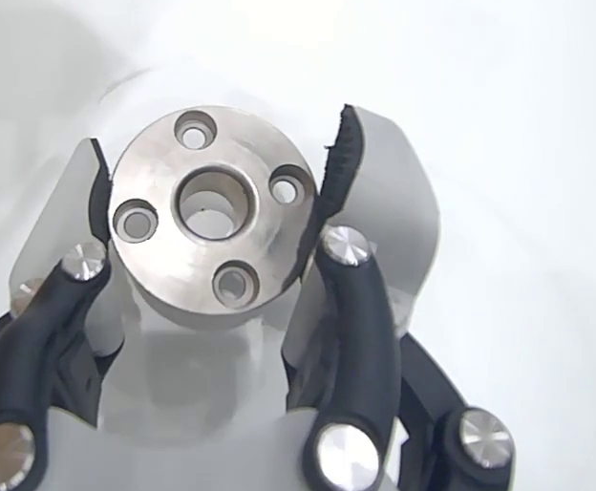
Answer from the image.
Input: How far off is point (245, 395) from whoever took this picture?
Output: Maybe 15.4cm.
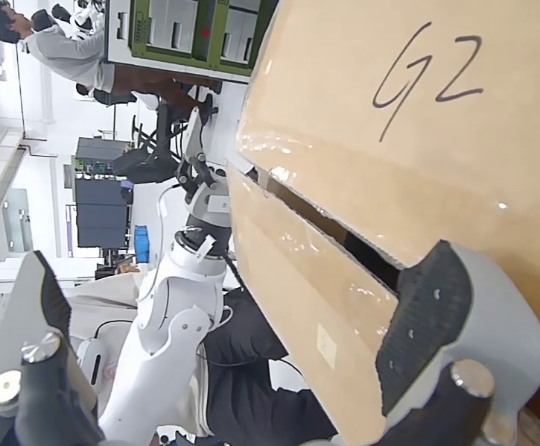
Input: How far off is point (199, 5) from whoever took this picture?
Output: Maybe 167.1cm.
